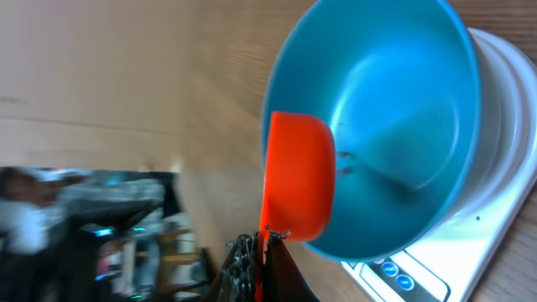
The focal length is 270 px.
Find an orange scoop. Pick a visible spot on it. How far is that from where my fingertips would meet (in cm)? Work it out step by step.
Where the fingertips would meet: pixel (265, 249), depth ≈ 9.5 cm
Orange scoop: pixel (300, 153), depth ≈ 11.5 cm
Ahead = object depth − fingertip depth = 11.5 − 9.5 = 2.0 cm
Right of the fingertips ≈ 1.5 cm
Down from the fingertips ≈ -3.3 cm
Total distance = √(ahead² + right² + down²) = √(2.0² + 1.5² + (-3.3)²) = 4.1 cm
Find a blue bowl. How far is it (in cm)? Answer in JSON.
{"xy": [375, 71], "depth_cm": 21.0}
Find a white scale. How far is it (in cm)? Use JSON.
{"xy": [433, 272], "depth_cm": 18.6}
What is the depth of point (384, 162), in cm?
20.5
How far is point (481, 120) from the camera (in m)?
0.098
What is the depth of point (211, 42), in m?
0.730
